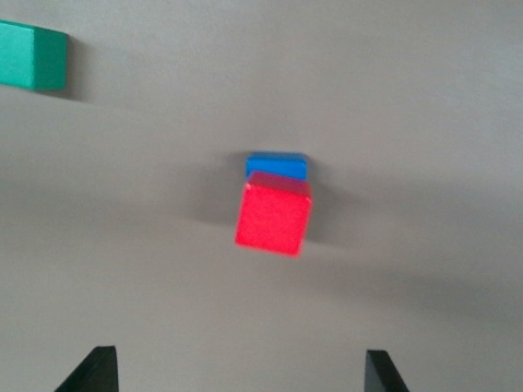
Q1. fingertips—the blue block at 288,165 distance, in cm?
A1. 20.8

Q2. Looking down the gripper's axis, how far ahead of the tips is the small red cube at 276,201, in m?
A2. 0.141

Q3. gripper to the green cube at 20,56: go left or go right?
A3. left

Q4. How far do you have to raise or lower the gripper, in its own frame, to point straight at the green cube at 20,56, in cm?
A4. 15.7 up

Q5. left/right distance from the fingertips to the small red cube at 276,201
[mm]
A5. 14 right

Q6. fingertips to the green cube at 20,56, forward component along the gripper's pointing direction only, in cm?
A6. 18.7

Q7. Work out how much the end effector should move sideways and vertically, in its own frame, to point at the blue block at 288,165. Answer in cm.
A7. 2.5 right and 7.1 up

